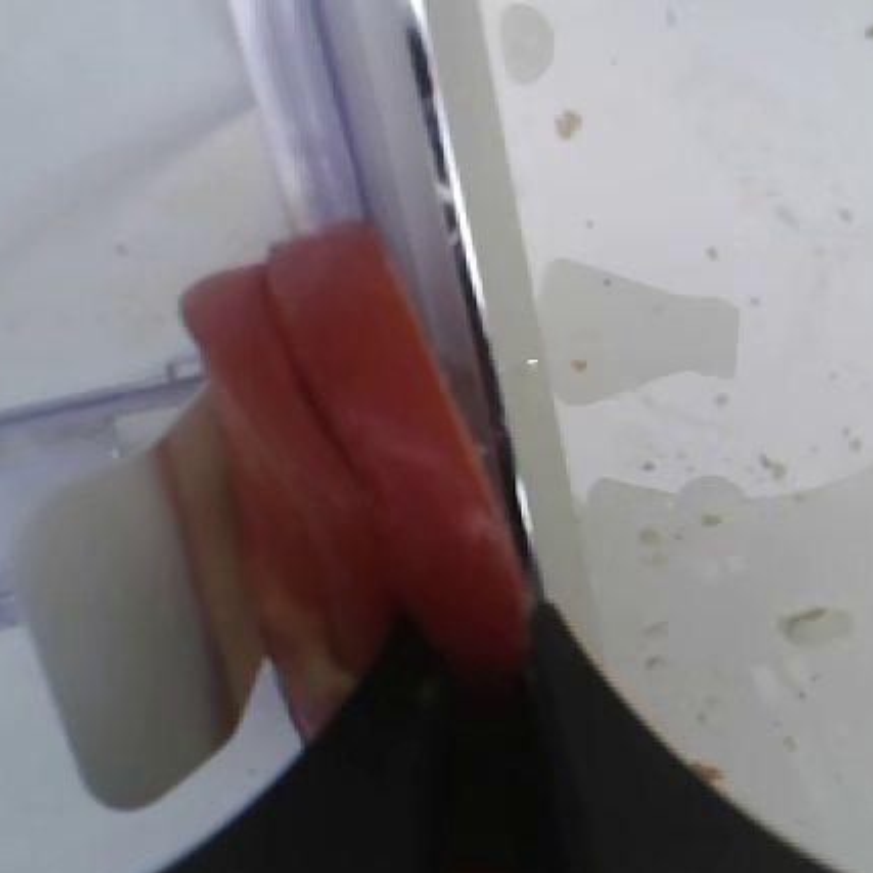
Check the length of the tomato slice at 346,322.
roughly 5.1 cm
